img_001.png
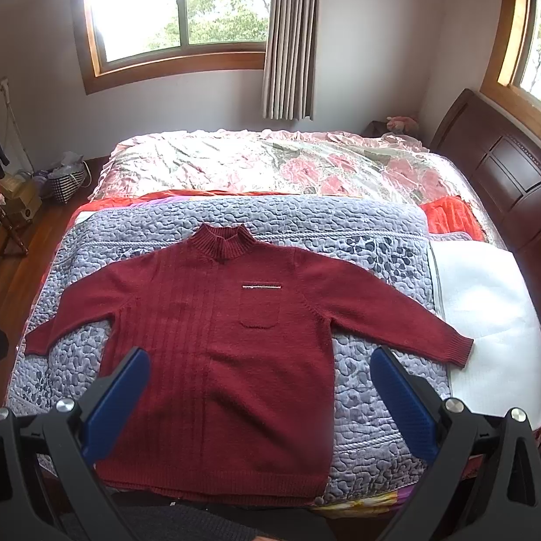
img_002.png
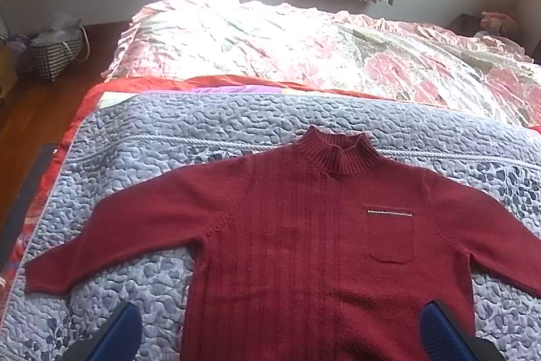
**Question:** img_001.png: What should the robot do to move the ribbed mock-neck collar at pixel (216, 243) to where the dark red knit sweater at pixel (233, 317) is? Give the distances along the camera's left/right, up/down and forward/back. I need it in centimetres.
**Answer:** right by 5.1 centimeters, down by 16.9 centimeters, back by 9.2 centimeters

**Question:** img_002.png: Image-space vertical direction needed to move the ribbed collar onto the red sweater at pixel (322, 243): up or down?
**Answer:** down

